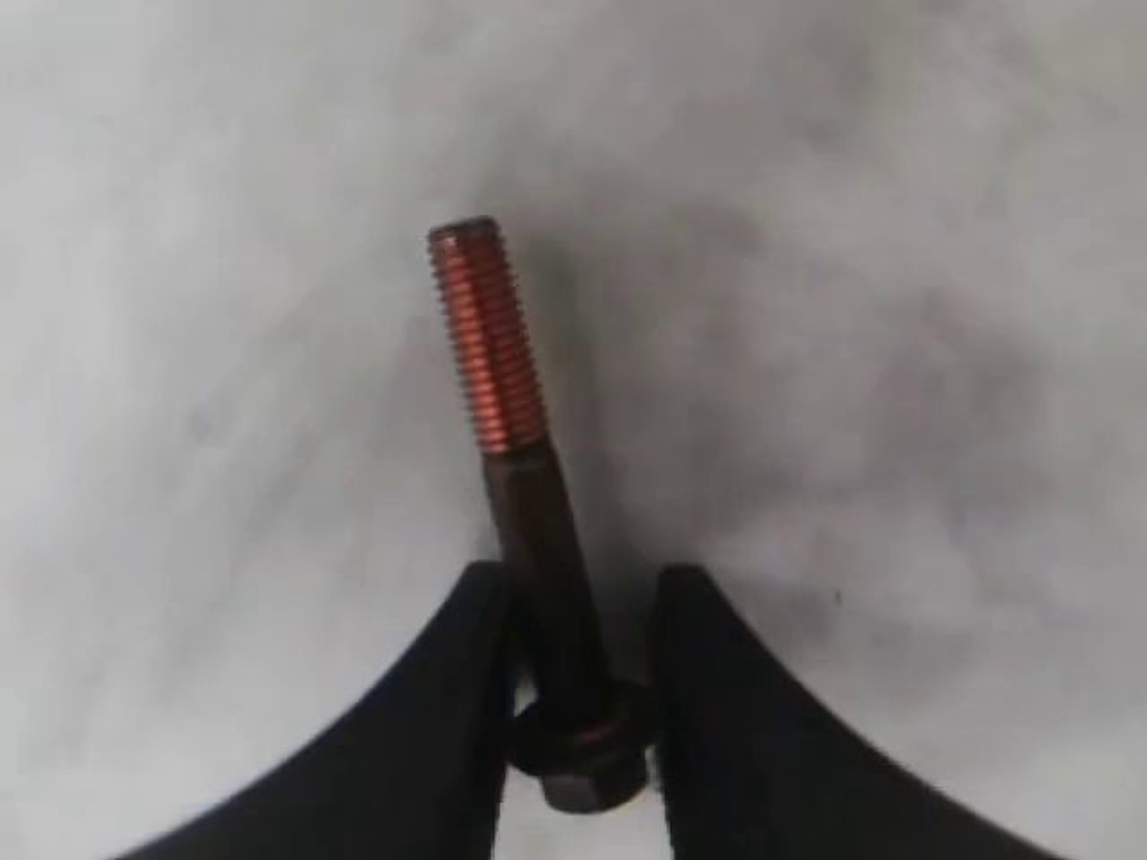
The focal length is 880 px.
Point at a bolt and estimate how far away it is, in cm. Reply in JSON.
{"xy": [511, 468], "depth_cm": 10.2}
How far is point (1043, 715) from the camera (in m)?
0.124
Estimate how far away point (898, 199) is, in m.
0.111
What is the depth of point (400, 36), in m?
0.110
